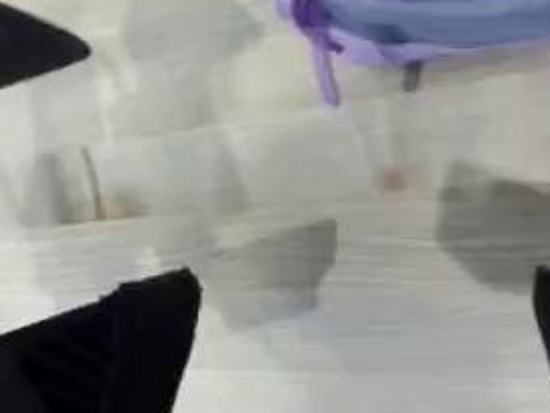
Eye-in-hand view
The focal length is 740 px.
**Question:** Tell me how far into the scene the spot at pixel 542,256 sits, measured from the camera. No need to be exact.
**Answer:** The spot at pixel 542,256 has a depth from the camera of 12 in.

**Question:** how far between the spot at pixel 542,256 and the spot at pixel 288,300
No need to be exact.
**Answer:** Measured in 3D, the distance from the spot at pixel 542,256 to the spot at pixel 288,300 is 5 in.

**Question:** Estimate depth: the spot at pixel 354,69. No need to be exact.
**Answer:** The spot at pixel 354,69 has a depth from the camera of 14 in.

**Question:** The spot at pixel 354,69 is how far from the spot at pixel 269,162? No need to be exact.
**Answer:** The spot at pixel 354,69 lies at a distance from the spot at pixel 269,162 of about 3 in.

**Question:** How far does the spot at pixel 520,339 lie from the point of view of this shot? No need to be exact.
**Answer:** The distance between the lens and the spot at pixel 520,339 is 13 in.

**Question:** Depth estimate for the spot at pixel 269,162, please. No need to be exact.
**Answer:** The spot at pixel 269,162 sits 15 in from the camera.

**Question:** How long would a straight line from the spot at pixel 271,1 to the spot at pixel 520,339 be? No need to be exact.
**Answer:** Between the spot at pixel 271,1 and the spot at pixel 520,339, the distance is 8 in.

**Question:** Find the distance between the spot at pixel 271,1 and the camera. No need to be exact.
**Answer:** The estimated depth of the spot at pixel 271,1 from the camera is 15 in.

